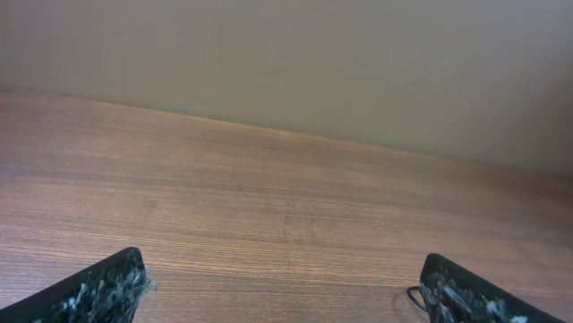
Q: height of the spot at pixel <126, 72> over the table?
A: around 6.0 cm
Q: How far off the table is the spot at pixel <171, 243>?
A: around 0.0 cm
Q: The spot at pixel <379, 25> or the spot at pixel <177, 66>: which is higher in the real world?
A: the spot at pixel <379, 25>
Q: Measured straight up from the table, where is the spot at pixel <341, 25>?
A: around 22.6 cm
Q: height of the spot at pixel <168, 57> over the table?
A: around 10.5 cm
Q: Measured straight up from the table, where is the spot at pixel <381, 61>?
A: around 18.0 cm
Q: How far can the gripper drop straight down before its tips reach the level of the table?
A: around 17.3 cm
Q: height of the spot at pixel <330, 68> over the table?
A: around 14.5 cm
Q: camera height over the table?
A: around 24.8 cm
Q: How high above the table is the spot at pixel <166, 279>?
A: around 0.0 cm
